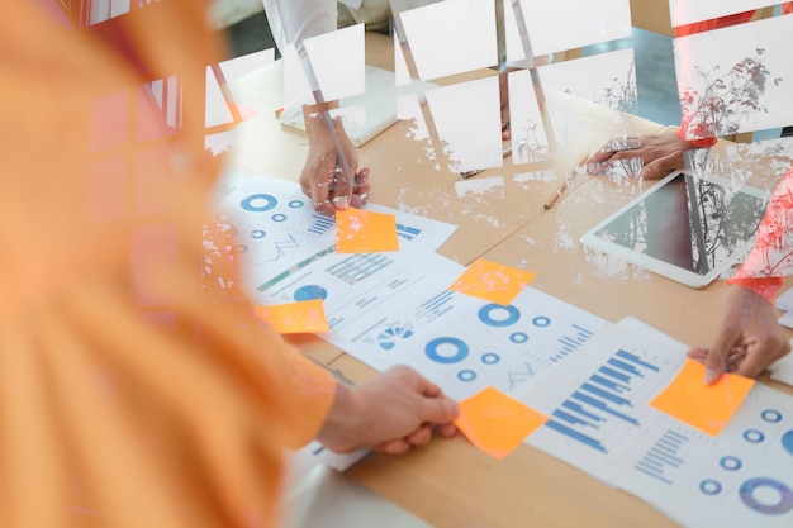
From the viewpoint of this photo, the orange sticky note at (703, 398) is 129.4 centimeters away.
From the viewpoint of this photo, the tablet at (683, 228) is 152.4 centimeters away.
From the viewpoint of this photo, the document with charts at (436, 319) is 142.3 centimeters away.
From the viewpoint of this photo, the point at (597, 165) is 164.2 centimeters away.
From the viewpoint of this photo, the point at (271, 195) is 168.7 centimeters away.
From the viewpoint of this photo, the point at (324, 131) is 176.7 centimeters away.
